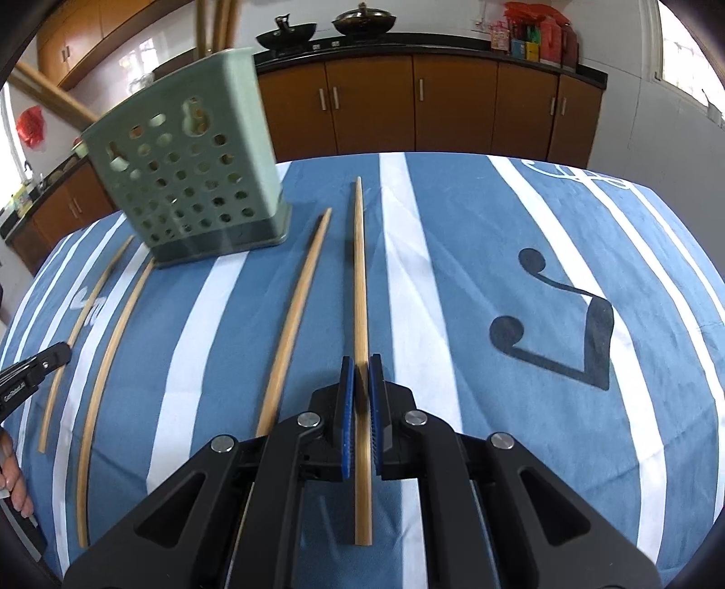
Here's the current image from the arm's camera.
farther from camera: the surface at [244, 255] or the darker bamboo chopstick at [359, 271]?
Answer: the surface at [244, 255]
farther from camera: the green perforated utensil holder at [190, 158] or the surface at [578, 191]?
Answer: the surface at [578, 191]
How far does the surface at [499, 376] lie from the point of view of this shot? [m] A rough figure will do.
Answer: 0.12 m
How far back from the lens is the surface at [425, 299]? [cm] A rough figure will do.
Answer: 16 cm
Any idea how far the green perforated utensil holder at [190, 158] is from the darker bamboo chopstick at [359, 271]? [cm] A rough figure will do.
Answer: 13 cm
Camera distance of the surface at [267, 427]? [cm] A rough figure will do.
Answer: 11 cm
